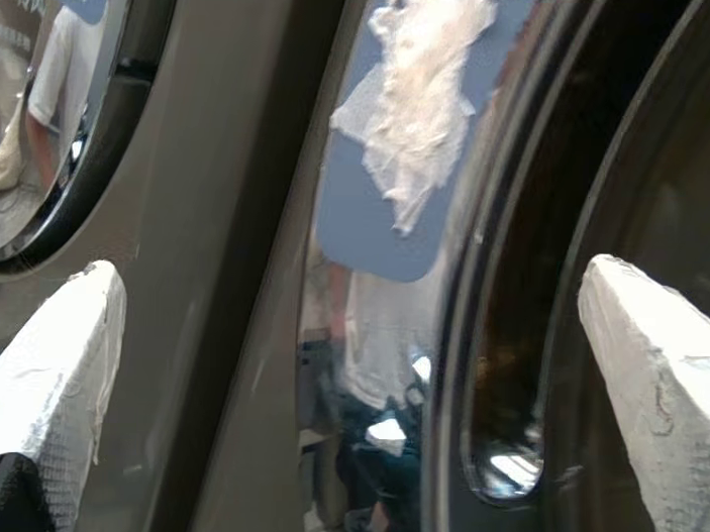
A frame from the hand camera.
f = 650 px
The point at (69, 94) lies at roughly 43 cm from the camera.
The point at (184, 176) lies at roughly 38 cm from the camera.
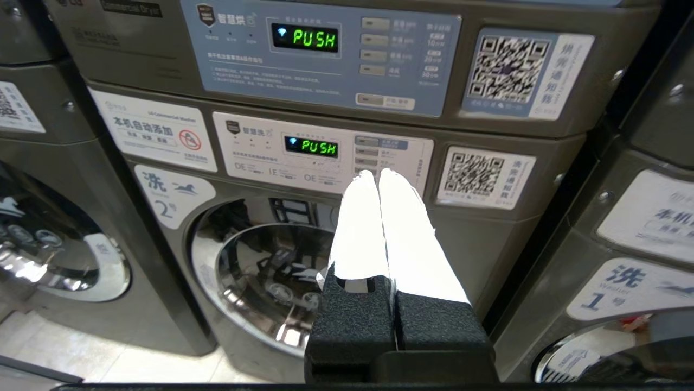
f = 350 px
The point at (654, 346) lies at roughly 55 cm from the camera.
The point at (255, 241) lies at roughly 64 cm from the camera.
